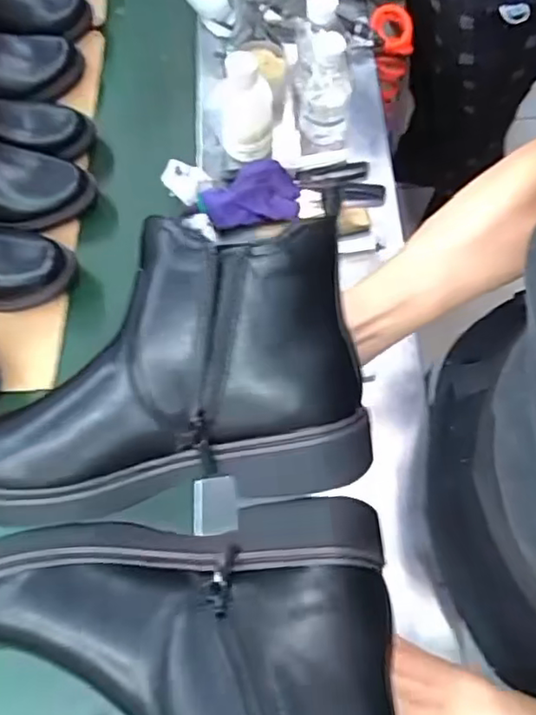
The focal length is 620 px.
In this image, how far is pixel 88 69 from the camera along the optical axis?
2.708ft

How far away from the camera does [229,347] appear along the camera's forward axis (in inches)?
13.51

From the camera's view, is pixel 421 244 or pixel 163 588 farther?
pixel 421 244

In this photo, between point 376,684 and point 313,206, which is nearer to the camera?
point 376,684

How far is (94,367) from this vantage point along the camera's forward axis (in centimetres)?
34.6

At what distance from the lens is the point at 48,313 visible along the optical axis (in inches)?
27.55

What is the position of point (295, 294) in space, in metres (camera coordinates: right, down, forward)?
(0.016, -0.038, 0.341)

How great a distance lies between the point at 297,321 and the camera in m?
0.34

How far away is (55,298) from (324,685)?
0.52 m

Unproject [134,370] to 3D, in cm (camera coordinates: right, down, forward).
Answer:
(-7.2, 0.4, 34.3)

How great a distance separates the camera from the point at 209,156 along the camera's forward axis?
742mm

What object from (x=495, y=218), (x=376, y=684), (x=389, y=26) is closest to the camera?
(x=376, y=684)

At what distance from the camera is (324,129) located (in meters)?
0.71

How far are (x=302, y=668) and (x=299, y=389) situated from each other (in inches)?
5.54

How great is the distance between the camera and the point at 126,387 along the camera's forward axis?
345 millimetres

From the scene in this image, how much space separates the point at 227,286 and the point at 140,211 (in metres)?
0.47

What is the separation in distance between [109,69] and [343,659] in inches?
31.92

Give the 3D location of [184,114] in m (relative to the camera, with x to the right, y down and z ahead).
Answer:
(-0.119, -0.357, 0.867)

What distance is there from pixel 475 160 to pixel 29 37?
2.459ft

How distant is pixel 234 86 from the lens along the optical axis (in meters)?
0.64

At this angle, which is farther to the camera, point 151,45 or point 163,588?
point 151,45

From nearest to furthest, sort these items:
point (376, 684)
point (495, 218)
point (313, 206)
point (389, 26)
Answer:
point (376, 684)
point (495, 218)
point (313, 206)
point (389, 26)

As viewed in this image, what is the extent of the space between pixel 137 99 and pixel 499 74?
1.743 ft
